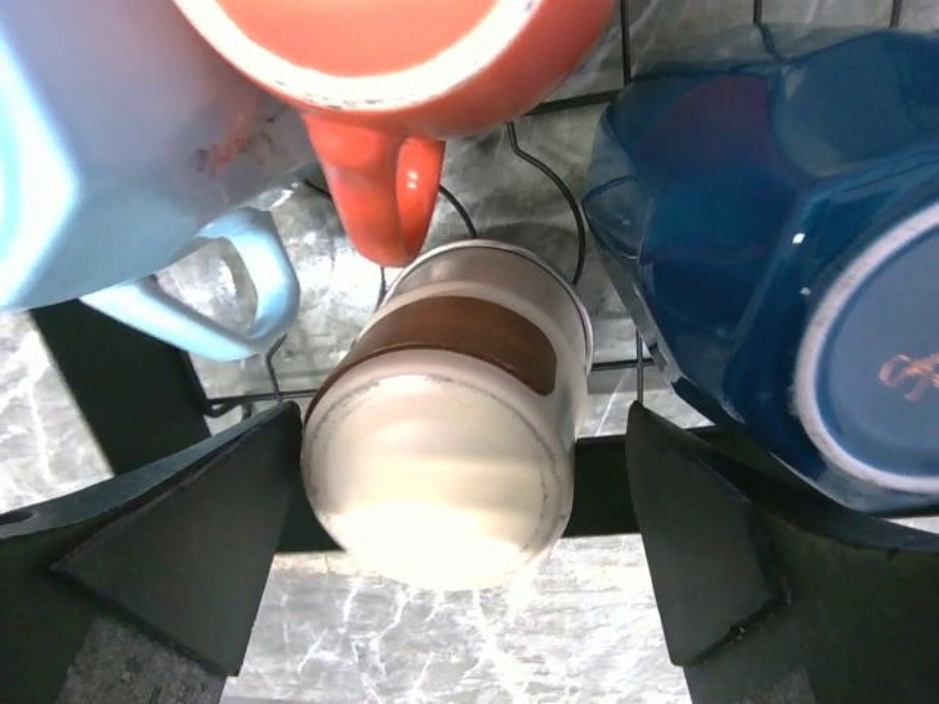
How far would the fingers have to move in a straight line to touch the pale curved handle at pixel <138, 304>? About 79 millimeters.
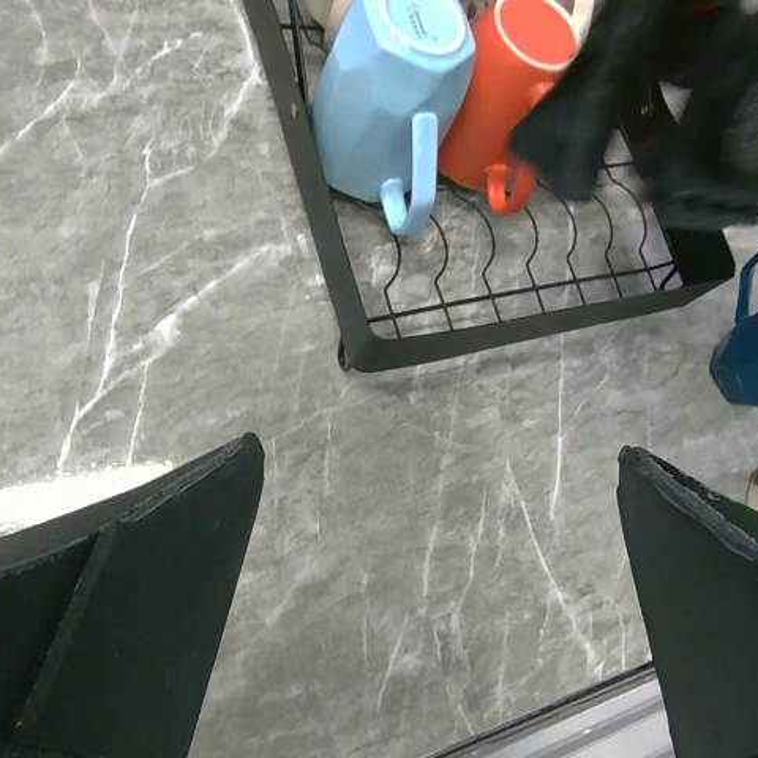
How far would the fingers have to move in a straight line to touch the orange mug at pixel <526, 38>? About 291 millimeters.
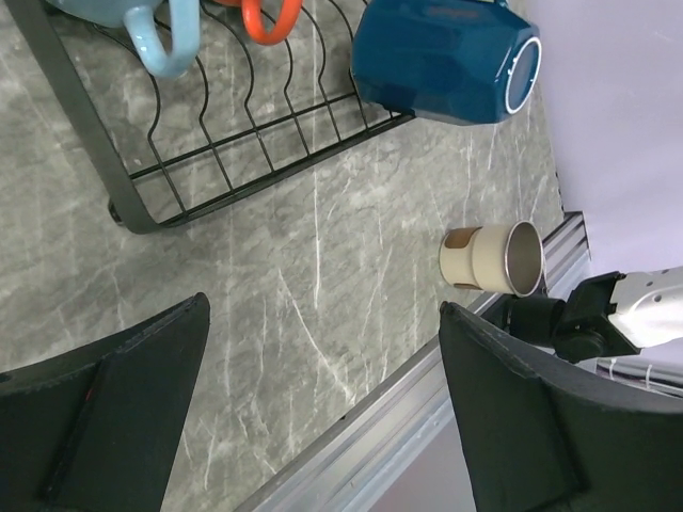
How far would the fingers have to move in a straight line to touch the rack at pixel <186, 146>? About 191 millimeters.
